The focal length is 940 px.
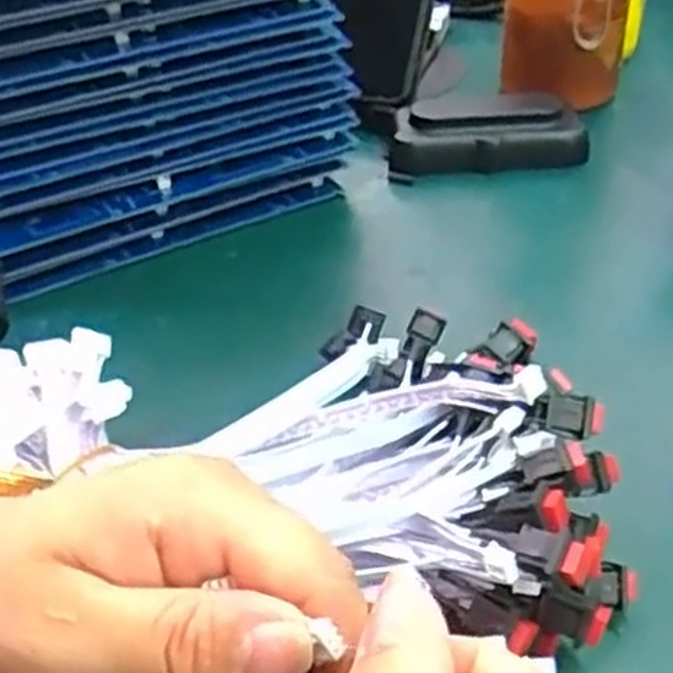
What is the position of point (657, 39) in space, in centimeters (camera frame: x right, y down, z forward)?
(22.9, -21.1, 66.4)

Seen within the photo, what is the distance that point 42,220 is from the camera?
44.7 centimetres

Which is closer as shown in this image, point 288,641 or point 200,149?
point 288,641

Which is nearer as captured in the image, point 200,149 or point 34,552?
point 34,552

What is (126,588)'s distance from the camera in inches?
8.11

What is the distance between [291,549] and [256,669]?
2.6 centimetres

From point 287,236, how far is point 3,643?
1.025 ft

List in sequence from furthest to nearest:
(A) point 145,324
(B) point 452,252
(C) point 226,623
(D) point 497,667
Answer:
(B) point 452,252 > (A) point 145,324 > (C) point 226,623 > (D) point 497,667

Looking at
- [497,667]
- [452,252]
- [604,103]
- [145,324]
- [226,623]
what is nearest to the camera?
[497,667]

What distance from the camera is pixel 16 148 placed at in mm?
431

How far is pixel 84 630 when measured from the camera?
0.649ft

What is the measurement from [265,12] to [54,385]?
0.218 meters

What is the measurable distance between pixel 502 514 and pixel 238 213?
0.261 m

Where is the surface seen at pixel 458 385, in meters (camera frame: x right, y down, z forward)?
(0.039, 0.016, 0.296)

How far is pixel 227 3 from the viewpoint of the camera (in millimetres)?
438

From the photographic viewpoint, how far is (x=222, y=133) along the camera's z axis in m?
0.468

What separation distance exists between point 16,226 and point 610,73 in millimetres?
347

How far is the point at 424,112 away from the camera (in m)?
0.530

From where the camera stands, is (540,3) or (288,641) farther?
(540,3)

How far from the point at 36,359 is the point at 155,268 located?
5.67 inches

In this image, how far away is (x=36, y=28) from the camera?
0.411 metres

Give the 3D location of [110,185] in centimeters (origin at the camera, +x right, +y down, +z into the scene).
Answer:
(-10.6, -7.1, 45.1)

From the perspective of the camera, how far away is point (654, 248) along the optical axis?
1.491ft
